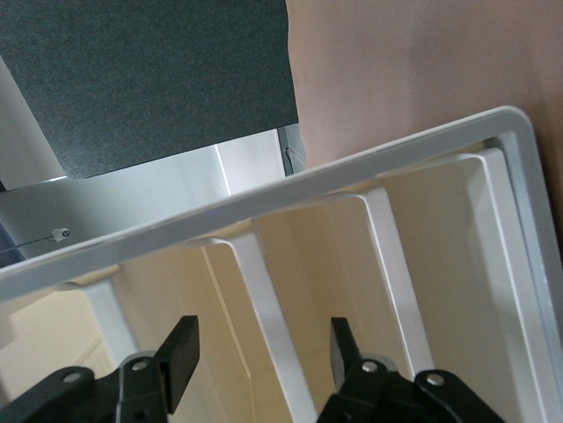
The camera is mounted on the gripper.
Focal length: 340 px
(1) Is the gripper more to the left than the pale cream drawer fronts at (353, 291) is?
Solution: Yes
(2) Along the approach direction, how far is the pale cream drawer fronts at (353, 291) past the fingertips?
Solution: About 7.0 cm
